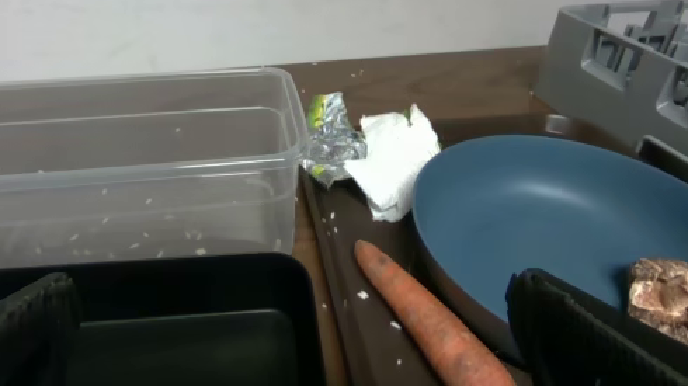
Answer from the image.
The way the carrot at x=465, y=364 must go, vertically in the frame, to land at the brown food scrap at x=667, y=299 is up.
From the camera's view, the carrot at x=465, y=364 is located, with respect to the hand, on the right.
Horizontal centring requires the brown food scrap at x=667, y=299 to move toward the left.
